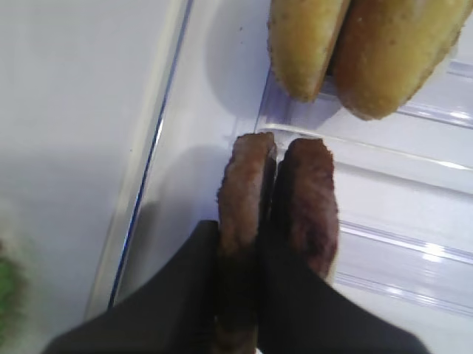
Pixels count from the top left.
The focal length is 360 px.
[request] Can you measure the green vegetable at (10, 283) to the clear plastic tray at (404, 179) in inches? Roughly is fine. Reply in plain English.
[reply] As the crow flies, the green vegetable at (10, 283) to the clear plastic tray at (404, 179) is 9 inches.
